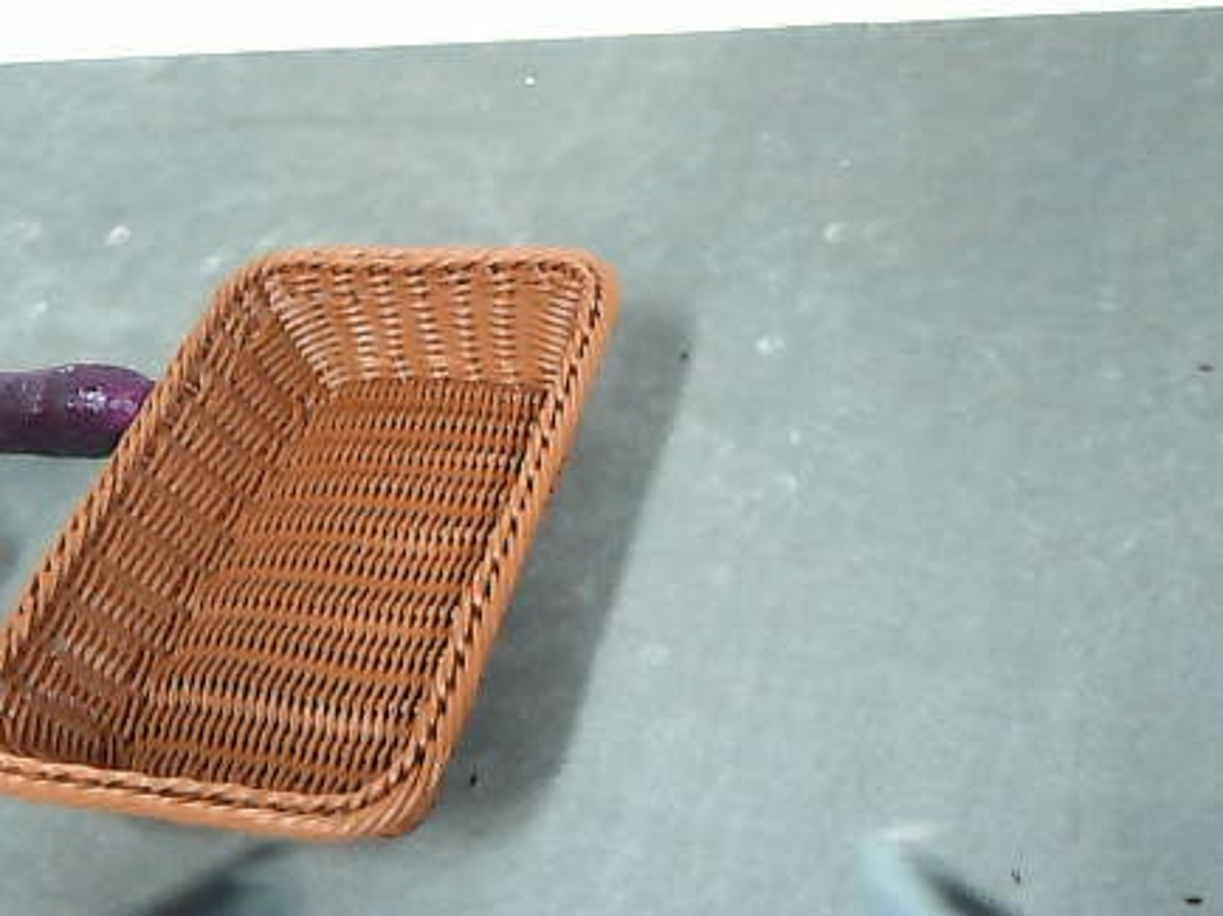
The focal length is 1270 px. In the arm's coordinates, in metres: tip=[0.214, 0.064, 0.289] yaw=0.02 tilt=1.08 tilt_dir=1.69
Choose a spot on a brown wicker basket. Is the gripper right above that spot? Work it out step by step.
Brown wicker basket: at (249, 641)
Spot straight below the gripper: below the picture
Gap right in the picture ~ -0.191 m
Gap up in the picture ~ 0.263 m
Picture right, in the arm's axes = (cos(yaw), sin(yaw)) = (cos(0.02), sin(0.02)) = (1.000, 0.020)
Picture up, in the arm's axes = (-sin(yaw), cos(yaw)) = (-0.020, 1.000)
Move = gap right * picture right + gap up * picture up = -0.191 * (1.000, 0.020) + 0.263 * (-0.020, 1.000) = (-0.196, 0.259) m
Target = tip + move = (0.214, 0.064) + (-0.196, 0.259) = (0.018, 0.323) m
Distance to move = sqrt((-0.196)**2 + 0.259**2) = 0.325 m
Lined up (within 0.02 m)? 0.325 >= 0.02, so no
